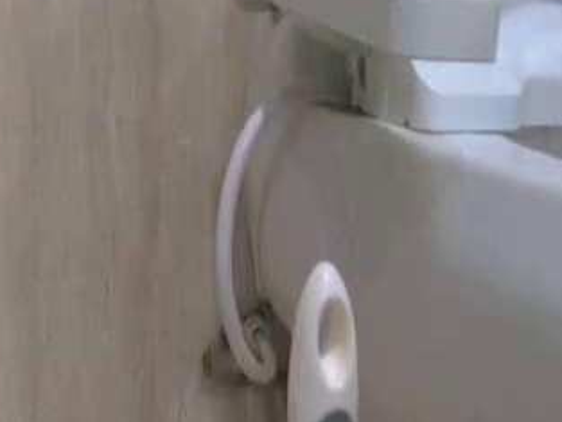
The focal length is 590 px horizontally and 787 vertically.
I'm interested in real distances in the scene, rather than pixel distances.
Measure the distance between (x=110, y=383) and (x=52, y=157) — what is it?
25.4 cm

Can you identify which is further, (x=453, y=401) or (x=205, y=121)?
(x=205, y=121)

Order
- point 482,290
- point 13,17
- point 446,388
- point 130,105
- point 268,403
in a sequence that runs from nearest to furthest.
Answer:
point 482,290, point 446,388, point 13,17, point 130,105, point 268,403

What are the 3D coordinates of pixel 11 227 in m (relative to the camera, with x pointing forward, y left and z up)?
(0.727, 0.348, -0.015)

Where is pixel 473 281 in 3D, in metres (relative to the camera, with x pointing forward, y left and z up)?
(0.399, -0.127, -0.036)

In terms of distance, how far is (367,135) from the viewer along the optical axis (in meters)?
0.50

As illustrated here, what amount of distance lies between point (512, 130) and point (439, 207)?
120 millimetres

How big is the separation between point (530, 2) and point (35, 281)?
2.020ft

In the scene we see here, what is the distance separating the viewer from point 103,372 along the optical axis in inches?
31.69

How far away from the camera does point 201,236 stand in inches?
32.33

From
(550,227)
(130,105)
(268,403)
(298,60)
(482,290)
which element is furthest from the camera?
(268,403)

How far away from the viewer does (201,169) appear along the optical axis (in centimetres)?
80.5

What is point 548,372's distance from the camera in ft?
1.18

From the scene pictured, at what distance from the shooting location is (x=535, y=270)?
0.36 metres

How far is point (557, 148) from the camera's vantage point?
1.722ft

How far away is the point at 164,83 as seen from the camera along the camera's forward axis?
766 millimetres

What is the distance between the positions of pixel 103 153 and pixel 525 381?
559mm

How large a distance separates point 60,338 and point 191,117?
0.29m

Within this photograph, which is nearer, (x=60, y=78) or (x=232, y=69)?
(x=60, y=78)

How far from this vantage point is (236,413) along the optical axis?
881 mm

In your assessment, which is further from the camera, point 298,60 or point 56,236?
point 56,236

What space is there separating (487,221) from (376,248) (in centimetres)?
11.3

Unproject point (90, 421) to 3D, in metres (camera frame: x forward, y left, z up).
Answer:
(0.809, 0.278, -0.228)
